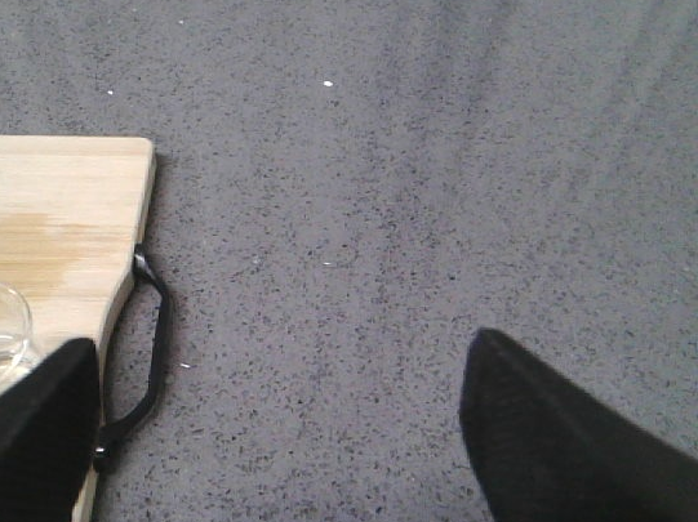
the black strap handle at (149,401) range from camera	273 millimetres
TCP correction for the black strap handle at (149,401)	Left: 59 millimetres / down: 104 millimetres
